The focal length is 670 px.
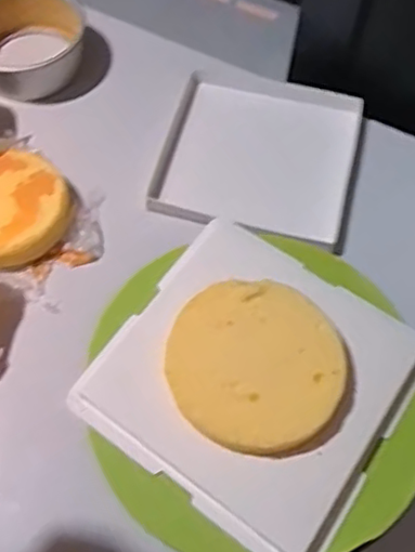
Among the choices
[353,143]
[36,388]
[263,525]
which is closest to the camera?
[263,525]

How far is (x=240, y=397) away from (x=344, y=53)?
50.8 cm

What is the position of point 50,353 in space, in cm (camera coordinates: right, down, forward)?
(-16.7, 8.2, 70.6)

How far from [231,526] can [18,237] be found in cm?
37.8

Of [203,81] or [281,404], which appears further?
[203,81]

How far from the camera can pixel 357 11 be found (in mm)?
797

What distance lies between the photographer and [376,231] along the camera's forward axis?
0.930m

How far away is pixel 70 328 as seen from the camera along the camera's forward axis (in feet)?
2.356

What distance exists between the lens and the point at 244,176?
903mm

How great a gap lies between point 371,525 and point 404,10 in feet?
1.909

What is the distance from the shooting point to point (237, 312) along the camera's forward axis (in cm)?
57.9

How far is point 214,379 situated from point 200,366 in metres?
0.015

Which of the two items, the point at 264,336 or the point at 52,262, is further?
the point at 52,262

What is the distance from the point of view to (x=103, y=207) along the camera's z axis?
79.3 cm

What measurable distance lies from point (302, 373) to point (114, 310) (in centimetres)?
18.1

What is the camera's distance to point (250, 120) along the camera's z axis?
2.894 ft

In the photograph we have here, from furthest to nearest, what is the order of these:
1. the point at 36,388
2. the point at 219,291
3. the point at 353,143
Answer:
1. the point at 353,143
2. the point at 36,388
3. the point at 219,291

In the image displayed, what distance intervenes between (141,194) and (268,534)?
410 millimetres

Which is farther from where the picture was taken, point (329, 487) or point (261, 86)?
point (261, 86)

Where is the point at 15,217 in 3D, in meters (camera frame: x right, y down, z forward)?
(-0.218, -0.067, 0.740)

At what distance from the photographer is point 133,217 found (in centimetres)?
78.0

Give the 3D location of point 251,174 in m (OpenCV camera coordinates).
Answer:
(0.060, -0.138, 0.901)

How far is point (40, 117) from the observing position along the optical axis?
2.801ft
